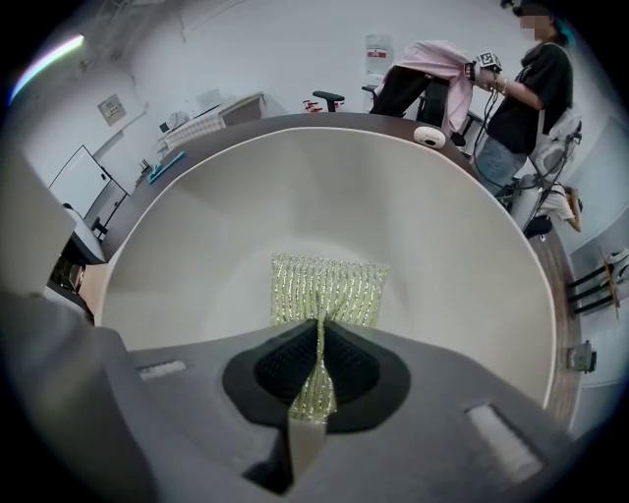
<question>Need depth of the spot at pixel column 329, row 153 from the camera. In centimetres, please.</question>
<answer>12.0</answer>
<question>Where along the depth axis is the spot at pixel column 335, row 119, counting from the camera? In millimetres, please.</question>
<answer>344</answer>
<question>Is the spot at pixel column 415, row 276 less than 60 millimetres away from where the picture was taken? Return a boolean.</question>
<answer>false</answer>
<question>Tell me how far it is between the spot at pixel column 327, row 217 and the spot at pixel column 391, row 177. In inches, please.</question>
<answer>2.8</answer>
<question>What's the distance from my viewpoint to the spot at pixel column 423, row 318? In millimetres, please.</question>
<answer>100</answer>
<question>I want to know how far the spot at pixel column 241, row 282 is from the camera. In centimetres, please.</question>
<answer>14.9</answer>
